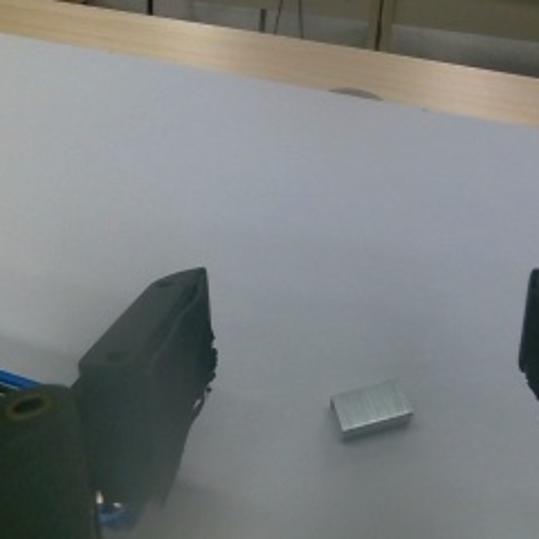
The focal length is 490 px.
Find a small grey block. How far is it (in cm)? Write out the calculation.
Location: (373, 409)
Edges: (337, 417), (406, 400)
Size in pixels = √((406 − 337)² + (417 − 400)²) = 71 px
True size ≈ 2.3 cm
Distance from the camera = focal length × true size ÷ size in pixels = 490 × 2.3 ÷ 71 = 15.9 cm
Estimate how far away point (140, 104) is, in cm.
27.0
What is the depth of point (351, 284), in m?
0.196
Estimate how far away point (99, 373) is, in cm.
6.6
